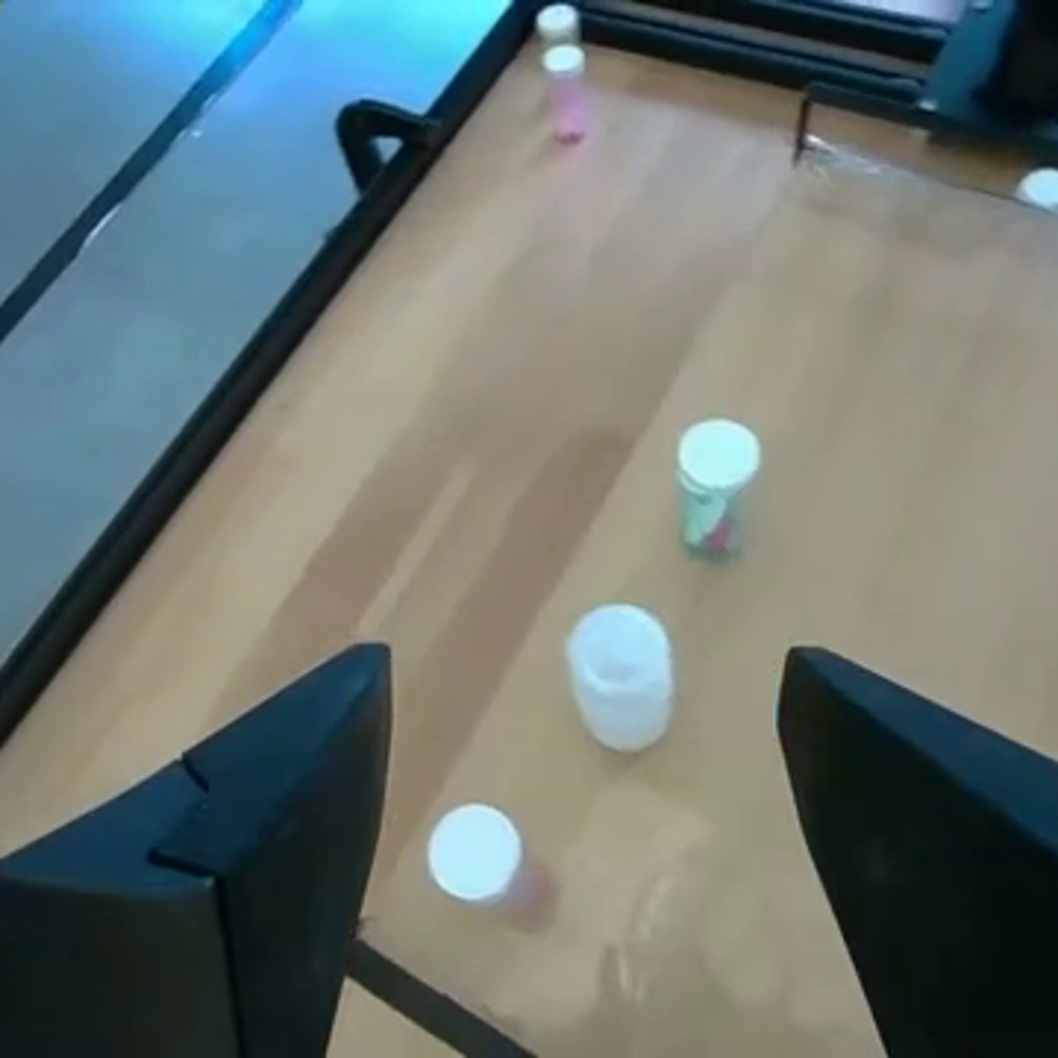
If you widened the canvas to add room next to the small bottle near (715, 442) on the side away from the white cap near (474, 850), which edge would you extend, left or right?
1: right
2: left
1
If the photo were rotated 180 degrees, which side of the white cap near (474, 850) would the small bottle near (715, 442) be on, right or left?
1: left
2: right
1
